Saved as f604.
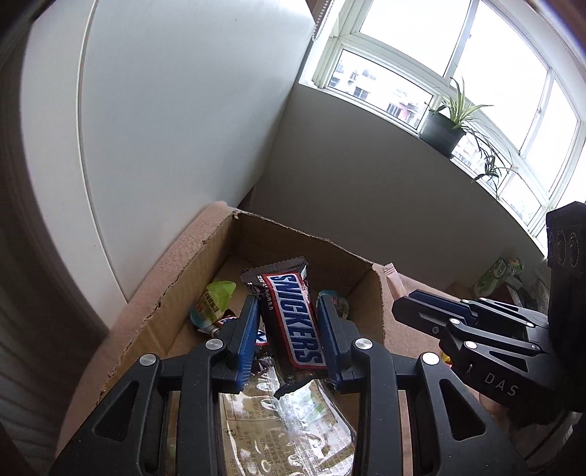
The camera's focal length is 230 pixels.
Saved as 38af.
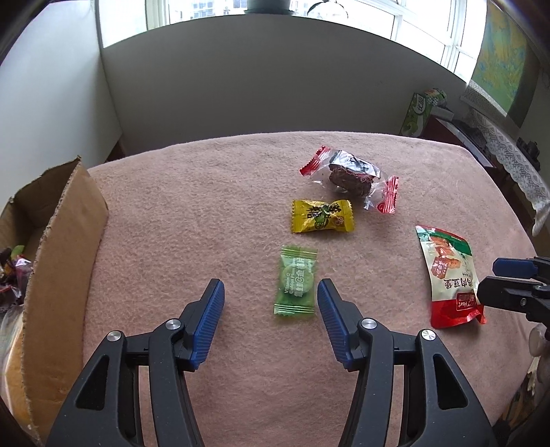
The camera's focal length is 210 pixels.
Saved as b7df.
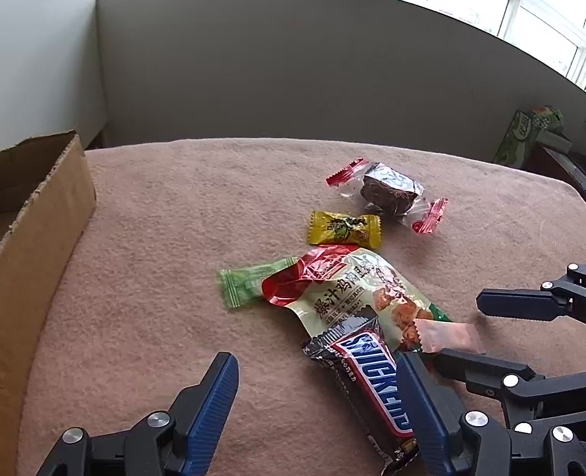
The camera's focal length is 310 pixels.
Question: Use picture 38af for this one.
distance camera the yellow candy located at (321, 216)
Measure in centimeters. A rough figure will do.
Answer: ~16 cm.

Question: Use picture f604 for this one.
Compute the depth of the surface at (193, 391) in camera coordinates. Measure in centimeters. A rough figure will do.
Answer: ~5 cm.

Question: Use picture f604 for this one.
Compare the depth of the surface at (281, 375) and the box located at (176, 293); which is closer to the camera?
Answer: The surface at (281, 375).

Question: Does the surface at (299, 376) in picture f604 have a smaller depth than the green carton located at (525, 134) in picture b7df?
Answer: Yes.

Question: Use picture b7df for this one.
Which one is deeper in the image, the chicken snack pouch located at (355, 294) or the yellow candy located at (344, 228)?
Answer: The yellow candy.

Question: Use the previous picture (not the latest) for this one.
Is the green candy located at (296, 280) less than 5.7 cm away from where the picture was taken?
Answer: No.

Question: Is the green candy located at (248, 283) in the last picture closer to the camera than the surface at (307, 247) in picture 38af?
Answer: No.

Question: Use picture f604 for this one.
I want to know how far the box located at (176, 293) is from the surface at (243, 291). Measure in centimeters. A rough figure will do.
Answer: ~9 cm.

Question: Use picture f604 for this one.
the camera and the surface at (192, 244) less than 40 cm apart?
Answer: Yes.

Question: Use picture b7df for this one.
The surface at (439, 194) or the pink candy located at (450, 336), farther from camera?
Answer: The surface at (439, 194).

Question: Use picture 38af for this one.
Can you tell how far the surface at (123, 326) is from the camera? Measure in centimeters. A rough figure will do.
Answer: ~11 cm.

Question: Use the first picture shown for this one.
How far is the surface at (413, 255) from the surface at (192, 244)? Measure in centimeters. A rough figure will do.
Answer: ~84 cm.

